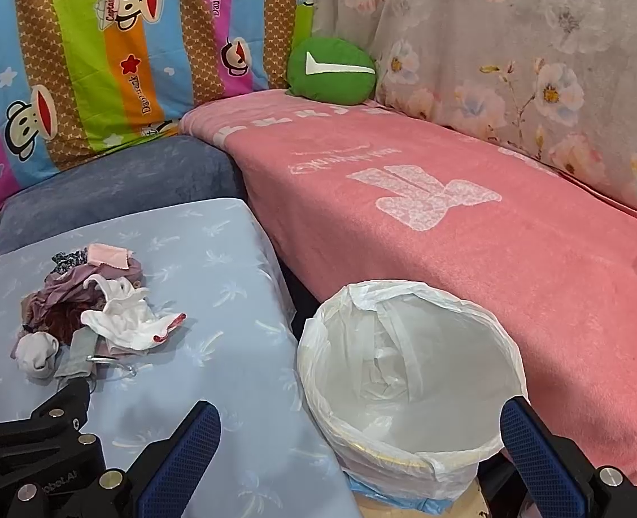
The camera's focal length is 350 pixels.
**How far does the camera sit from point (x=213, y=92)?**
Roughly 45.0 in

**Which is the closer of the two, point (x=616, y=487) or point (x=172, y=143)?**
Point (x=616, y=487)

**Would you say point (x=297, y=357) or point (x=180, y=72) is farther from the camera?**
Point (x=180, y=72)

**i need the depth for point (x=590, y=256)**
Roughly 18.8 in

